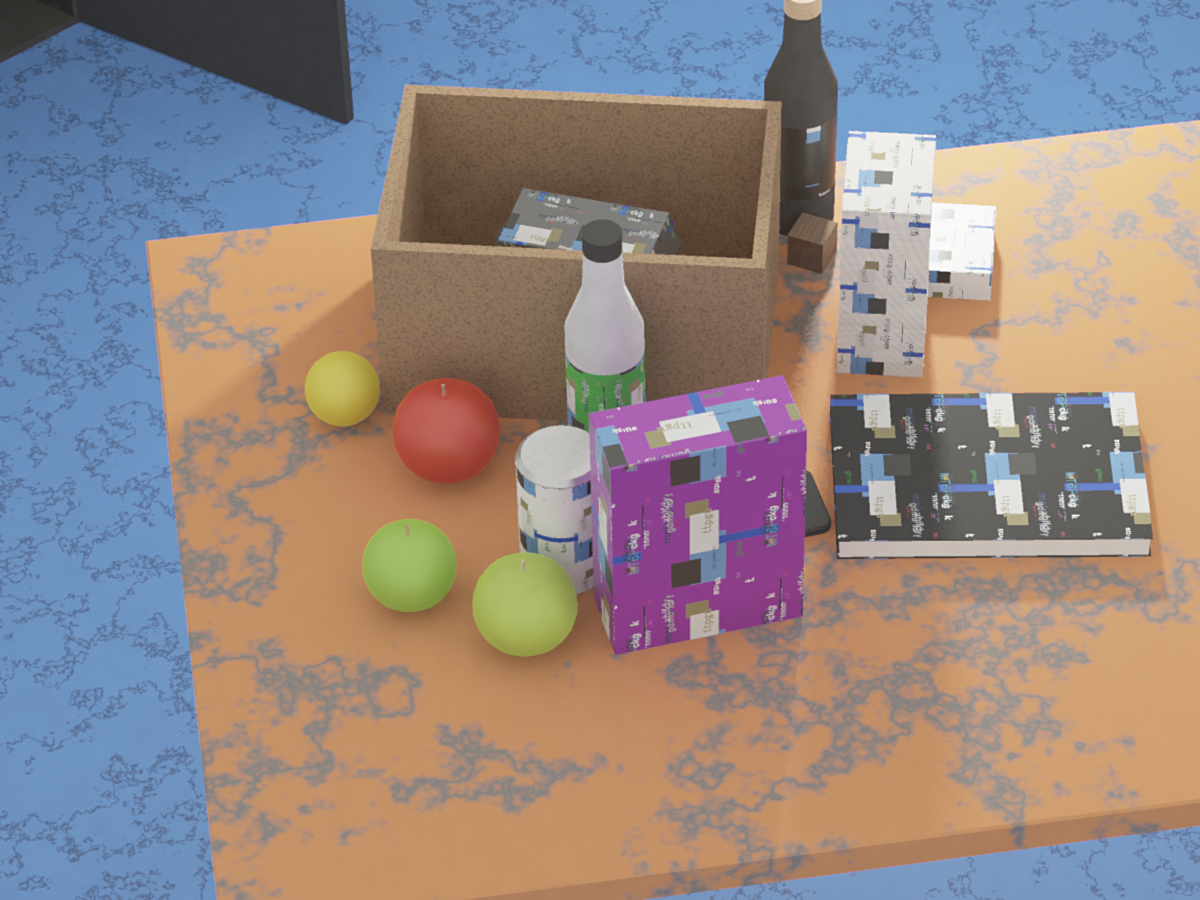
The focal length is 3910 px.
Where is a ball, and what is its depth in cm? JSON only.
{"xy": [342, 388], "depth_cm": 303.7}
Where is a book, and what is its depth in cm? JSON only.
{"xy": [988, 476], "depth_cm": 299.5}
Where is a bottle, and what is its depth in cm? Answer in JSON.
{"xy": [804, 115], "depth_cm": 314.1}
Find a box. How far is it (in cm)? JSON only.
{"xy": [961, 251], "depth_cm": 316.9}
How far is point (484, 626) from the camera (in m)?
2.865
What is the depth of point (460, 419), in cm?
297.9
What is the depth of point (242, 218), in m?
4.221
